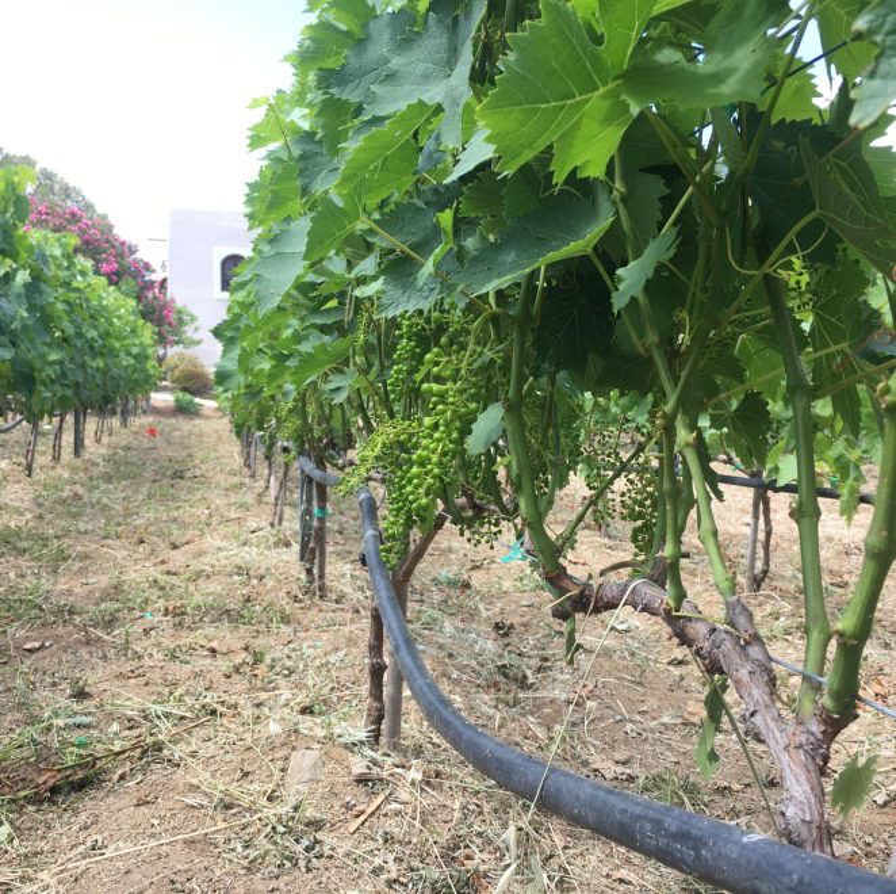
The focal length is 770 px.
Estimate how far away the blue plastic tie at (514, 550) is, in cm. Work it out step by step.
Edges: (500, 558), (528, 558)
Physical span ≈ 5.6 cm
Span in pixels = 528 − 500 = 28 px
Depth = focal length × physical span / span in pixels = 770 × 5.6 / 28 = 154.0 cm
